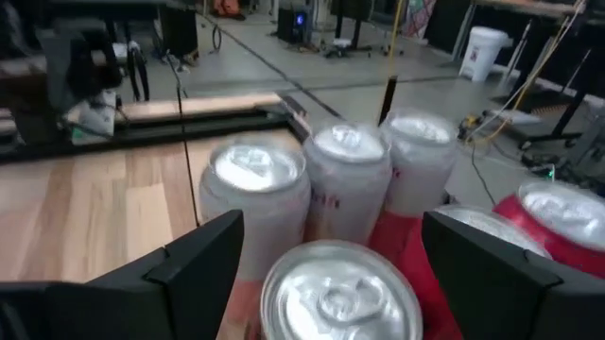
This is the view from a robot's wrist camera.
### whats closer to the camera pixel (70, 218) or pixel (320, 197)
pixel (320, 197)

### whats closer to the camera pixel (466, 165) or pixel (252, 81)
pixel (466, 165)

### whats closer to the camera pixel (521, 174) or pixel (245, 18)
pixel (521, 174)

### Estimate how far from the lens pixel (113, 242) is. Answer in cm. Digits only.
32

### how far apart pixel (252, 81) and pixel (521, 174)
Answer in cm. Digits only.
250

